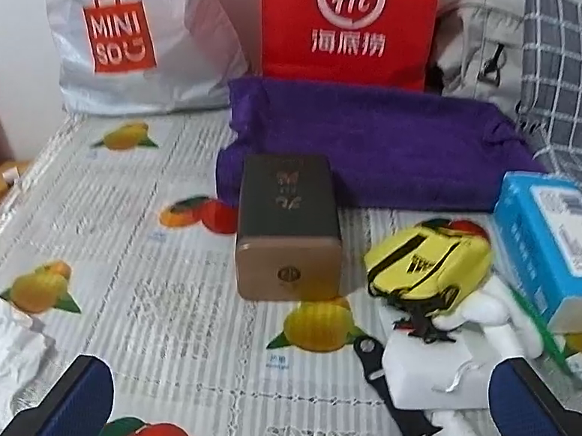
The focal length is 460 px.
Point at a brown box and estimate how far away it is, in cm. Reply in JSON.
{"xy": [286, 226], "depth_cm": 34.7}
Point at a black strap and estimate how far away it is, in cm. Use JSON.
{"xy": [395, 402], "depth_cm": 28.2}
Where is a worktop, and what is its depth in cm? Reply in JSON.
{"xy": [188, 309], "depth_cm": 36.2}
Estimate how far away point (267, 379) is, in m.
0.319
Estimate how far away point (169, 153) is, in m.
0.516
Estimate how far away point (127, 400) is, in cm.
29.7
